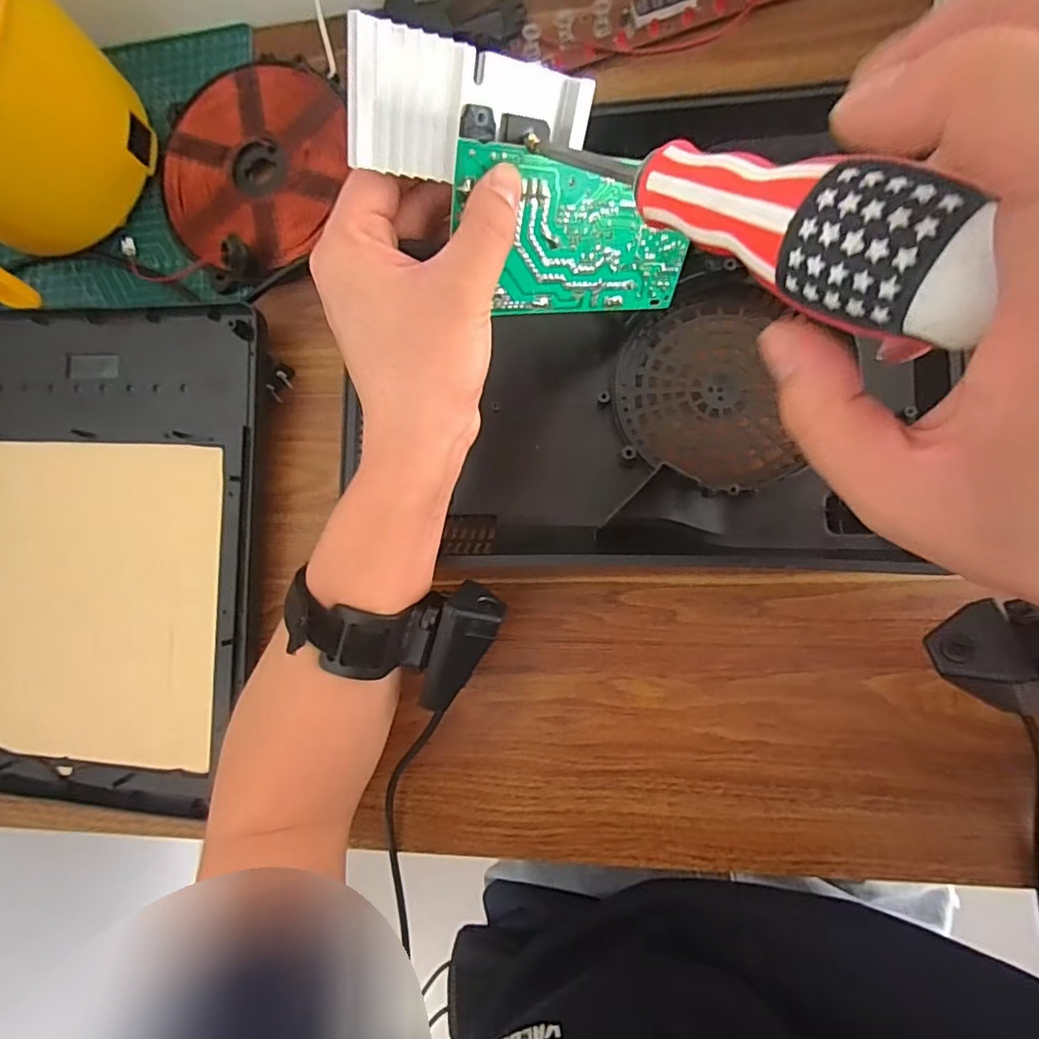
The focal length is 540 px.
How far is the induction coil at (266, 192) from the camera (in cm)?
39.3
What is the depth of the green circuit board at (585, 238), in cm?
27.0
